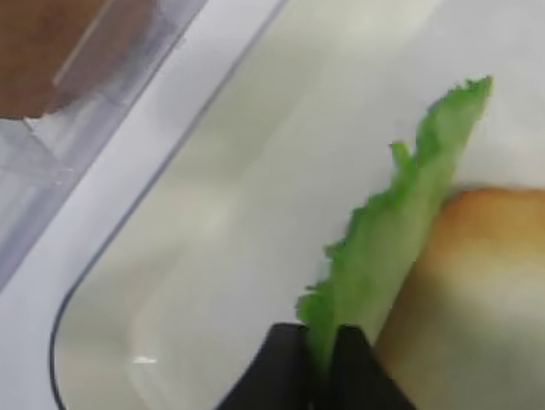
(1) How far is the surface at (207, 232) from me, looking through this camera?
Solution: 24.4 cm from the camera.
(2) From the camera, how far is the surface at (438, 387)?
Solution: The depth is 17.4 cm.
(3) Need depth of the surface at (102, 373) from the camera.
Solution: Looks like 25.0 cm.
